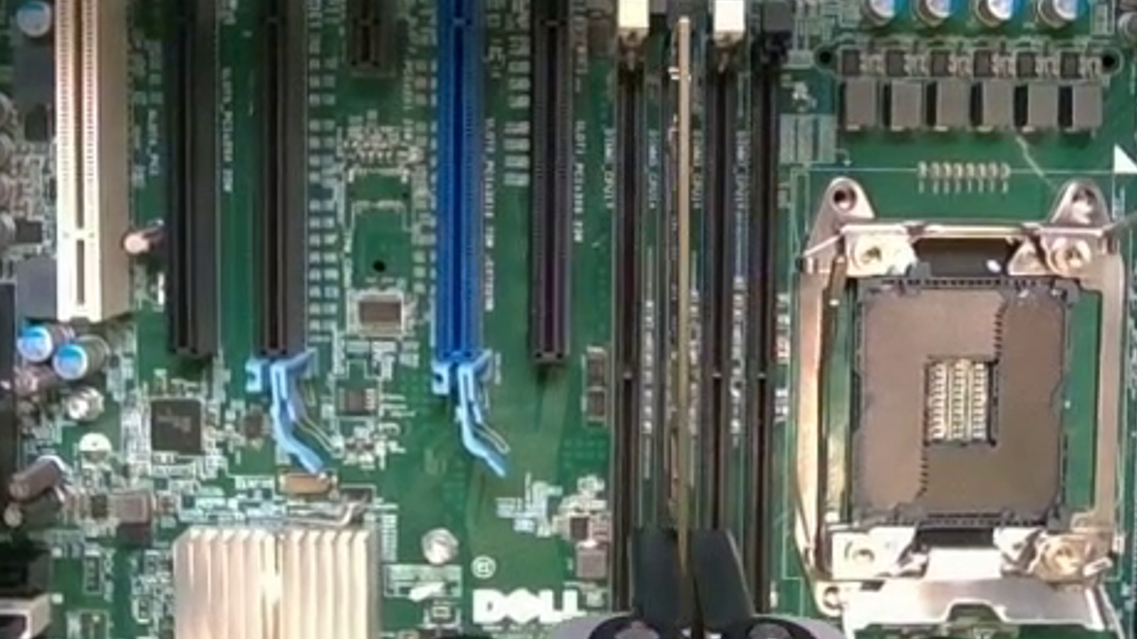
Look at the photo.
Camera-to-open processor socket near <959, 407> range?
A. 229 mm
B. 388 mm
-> A
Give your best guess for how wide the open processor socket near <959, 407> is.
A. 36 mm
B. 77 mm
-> B
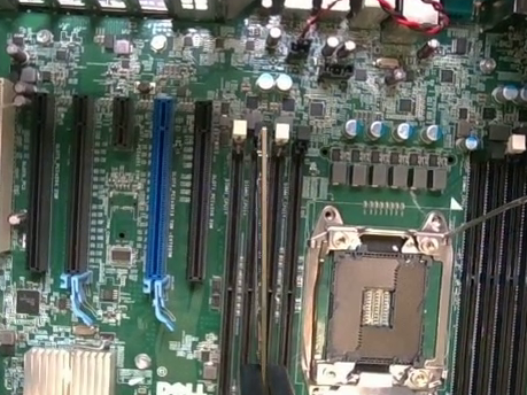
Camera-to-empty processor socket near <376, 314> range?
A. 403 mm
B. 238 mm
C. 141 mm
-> B
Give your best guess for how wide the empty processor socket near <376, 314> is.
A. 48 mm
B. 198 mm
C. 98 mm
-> A
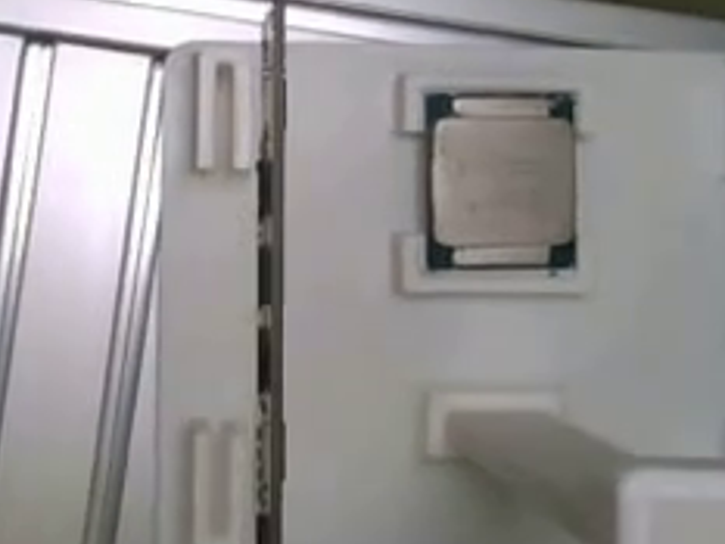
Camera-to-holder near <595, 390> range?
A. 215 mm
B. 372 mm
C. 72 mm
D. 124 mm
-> B
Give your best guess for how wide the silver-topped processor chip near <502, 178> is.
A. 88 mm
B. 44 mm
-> B
